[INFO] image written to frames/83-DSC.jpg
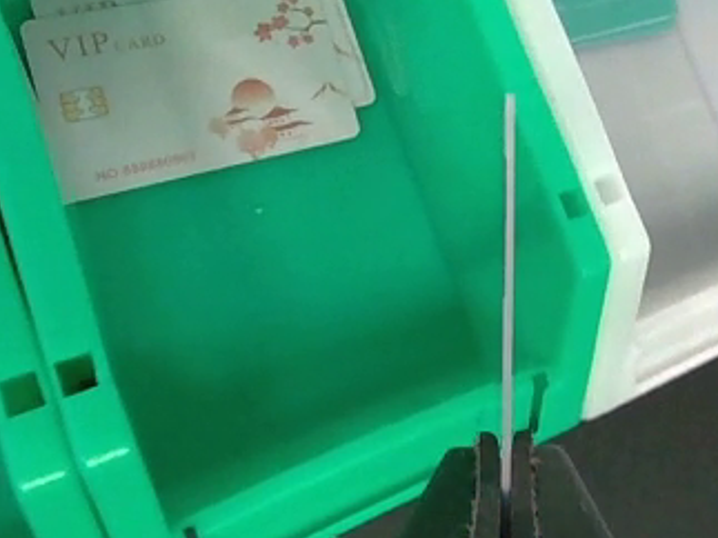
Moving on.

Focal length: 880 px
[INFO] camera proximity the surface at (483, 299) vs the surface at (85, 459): The surface at (85, 459)
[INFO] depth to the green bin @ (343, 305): 10.4 inches
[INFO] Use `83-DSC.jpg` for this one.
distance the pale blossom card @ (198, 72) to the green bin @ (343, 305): 3.2 inches
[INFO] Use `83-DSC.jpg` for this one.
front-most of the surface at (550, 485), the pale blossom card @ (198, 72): The surface at (550, 485)
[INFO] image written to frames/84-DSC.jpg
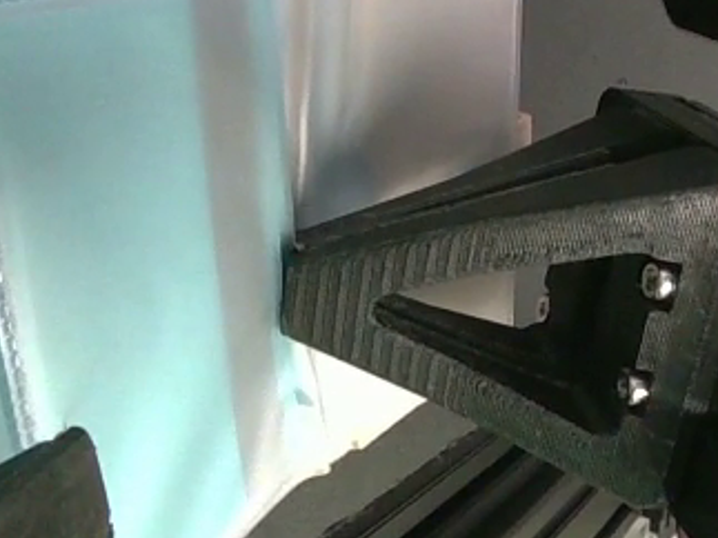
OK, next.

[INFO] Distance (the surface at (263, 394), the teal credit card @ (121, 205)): 1.8 inches
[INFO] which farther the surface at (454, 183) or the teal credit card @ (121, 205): The surface at (454, 183)
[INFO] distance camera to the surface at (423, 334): 6.0 inches
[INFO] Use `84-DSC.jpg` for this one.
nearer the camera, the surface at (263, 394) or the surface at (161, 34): The surface at (161, 34)
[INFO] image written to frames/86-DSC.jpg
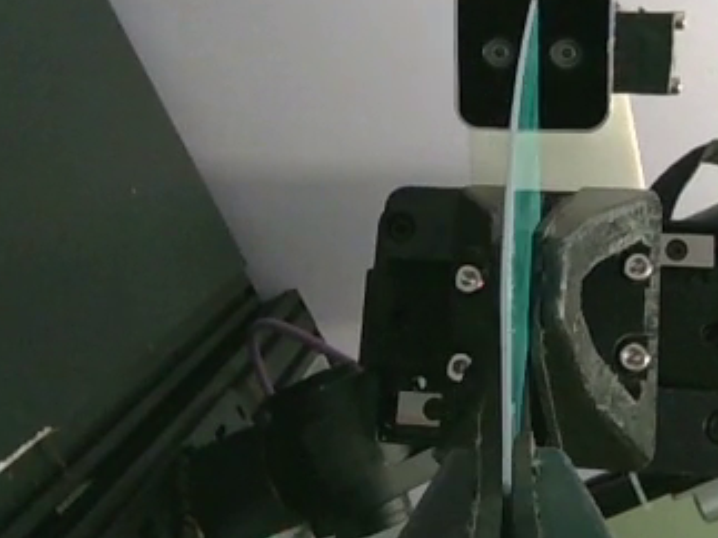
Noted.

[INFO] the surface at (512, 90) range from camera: 8.7 inches
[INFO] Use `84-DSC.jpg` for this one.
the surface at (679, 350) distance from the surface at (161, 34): 3.7 inches
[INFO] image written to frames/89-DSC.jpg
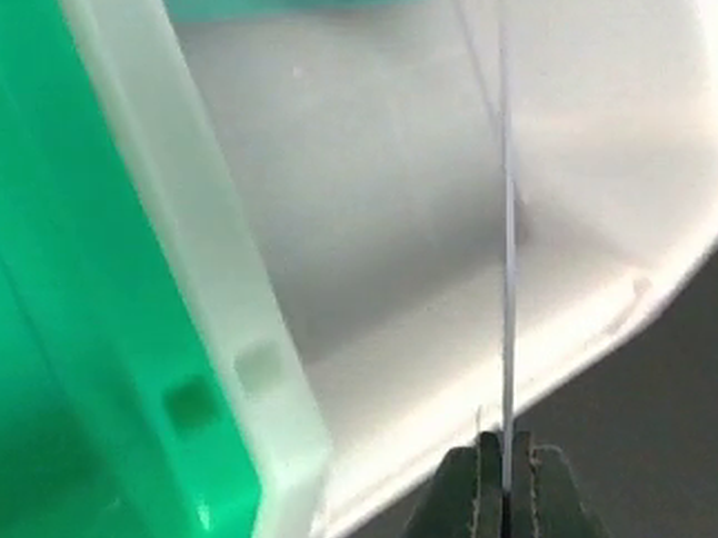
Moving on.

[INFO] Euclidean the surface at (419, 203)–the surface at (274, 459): 4.2 inches
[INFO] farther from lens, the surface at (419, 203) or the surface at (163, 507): The surface at (419, 203)
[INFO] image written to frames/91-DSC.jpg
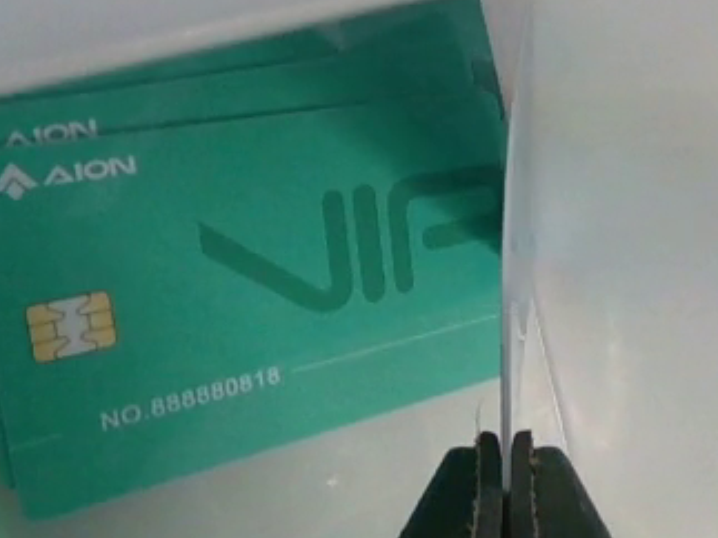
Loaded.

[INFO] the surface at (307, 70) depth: 5.6 inches
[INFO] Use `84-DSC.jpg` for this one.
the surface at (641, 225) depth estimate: 5.3 inches
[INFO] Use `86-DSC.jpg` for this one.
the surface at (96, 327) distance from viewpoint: 20.5 inches
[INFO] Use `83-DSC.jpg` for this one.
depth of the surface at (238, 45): 10.6 inches
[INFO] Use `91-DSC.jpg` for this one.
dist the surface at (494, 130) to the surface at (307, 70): 1.4 inches
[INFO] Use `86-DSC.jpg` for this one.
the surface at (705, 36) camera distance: 26.9 inches
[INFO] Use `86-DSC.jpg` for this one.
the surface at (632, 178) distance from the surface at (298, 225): 22.9 inches
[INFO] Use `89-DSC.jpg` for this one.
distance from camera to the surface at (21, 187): 4.9 inches
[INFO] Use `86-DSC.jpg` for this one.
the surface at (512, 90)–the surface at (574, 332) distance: 3.7 inches
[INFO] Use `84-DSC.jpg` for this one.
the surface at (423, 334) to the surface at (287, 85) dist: 1.9 inches
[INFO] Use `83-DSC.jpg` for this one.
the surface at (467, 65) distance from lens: 8.8 inches
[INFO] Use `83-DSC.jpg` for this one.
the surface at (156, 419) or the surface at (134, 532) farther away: The surface at (156, 419)
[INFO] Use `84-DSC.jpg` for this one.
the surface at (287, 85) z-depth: 5.5 inches
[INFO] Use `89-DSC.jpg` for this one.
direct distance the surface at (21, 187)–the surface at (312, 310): 3.7 inches
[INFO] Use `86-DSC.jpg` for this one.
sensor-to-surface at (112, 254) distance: 22.2 inches
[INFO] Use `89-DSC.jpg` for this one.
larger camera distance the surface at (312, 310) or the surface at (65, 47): The surface at (312, 310)
